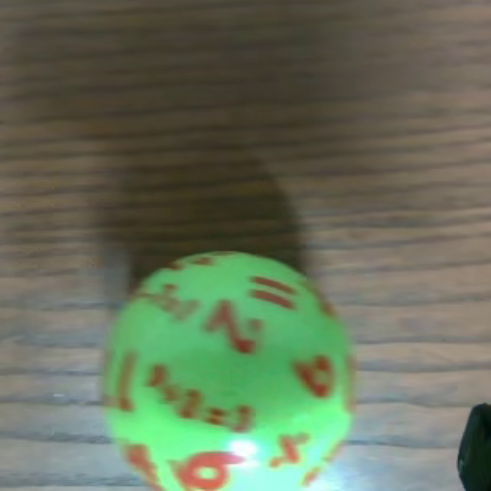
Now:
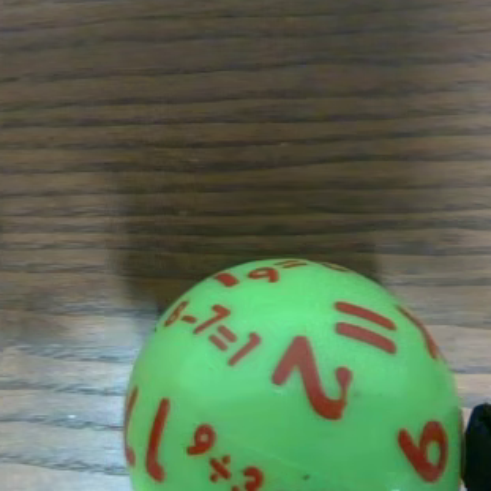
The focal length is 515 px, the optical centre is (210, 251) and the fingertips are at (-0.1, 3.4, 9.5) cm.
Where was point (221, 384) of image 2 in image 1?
[170, 335]
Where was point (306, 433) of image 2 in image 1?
[229, 363]
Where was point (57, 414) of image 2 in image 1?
[46, 394]
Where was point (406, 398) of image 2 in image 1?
[301, 339]
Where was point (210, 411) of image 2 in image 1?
[163, 354]
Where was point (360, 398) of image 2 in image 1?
[268, 339]
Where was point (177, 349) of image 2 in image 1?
[139, 316]
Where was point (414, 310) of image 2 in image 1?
[334, 293]
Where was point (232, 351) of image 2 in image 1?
[177, 313]
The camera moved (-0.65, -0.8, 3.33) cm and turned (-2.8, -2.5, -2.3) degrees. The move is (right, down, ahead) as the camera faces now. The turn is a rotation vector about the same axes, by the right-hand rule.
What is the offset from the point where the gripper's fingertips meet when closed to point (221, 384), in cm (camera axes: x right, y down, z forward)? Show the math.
Match in image 1: (170, 335)
Lens distortion: small
With the camera's turn undone = (170, 335) rotated by (2.8, 2.5, 2.3) degrees = (190, 308)
Disparity in y = 308 - 384 = -76 px
Pixels from centre = 308 - 251 = 57 px
Depth = (focal length * move down - pixels from centre * move ahead) / disparity = (515 * (-0.8) - 57 * 3.33) / (-76) = (-412 - 189.81) / (-76) = -601.81 / (-76) = 7.9 cm
Right of the camera = (x - centre x) * depth / focal length = (221 - 210) * 7.9 / 515 = 0.2 cm
Down from the camera = (y - centre y) * depth / focal length = (384 - 251) * 7.9 / 515 = 2.0 cm
From the fingertips = (right, down, depth) - fingertips = (0.2, 2.0, 7.9) - (-0.1, 3.4, 9.5) = (0.3, -1.4, -1.6) cm
If I closed now, would that point be between the fingertips? no
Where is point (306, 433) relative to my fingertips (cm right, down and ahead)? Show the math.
Match in image 1: (229, 363)
Lens distortion: small
With the camera's turn undone = (229, 363) rotated by (2.8, 2.5, 2.3) degrees = (247, 338)
Disparity in y = 338 - 433 = -95 px
Pixels from centre = 338 - 251 = 87 px
Depth = (focal length * move down - pixels from centre * move ahead) / disparity = (515 * (-0.8) - 87 * 3.33) / (-95) = (-412 - 289.71) / (-95) = -701.71 / (-95) = 7.4 cm
Right of the camera = (x - centre x) * depth / focal length = (306 - 210) * 7.4 / 515 = 1.4 cm
Down from the camera = (y - centre y) * depth / focal length = (433 - 251) * 7.4 / 515 = 2.6 cm
From the fingertips = (right, down, depth) - fingertips = (1.4, 2.6, 7.4) - (-0.1, 3.4, 9.5) = (1.5, -0.8, -2.1) cm
If I closed now, would that point be between the fingertips? maybe
